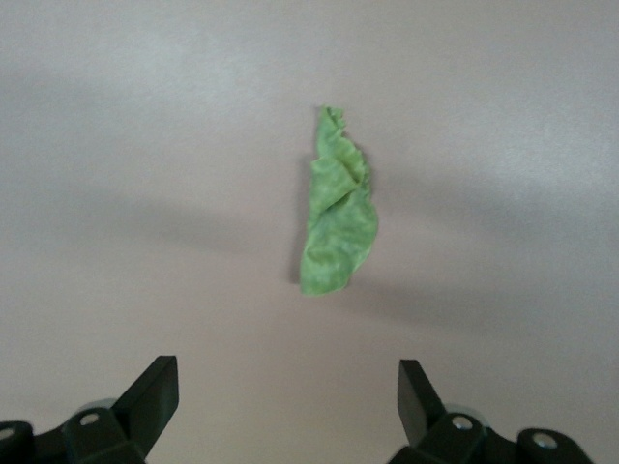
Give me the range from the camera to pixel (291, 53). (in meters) 0.286 meters
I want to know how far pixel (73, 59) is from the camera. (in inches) 11.6 inches
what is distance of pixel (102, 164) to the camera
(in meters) 0.317 meters
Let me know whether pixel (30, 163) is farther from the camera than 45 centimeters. no
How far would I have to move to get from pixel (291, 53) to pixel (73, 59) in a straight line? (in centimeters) 17.4 centimeters
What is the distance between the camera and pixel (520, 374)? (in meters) 0.351 meters
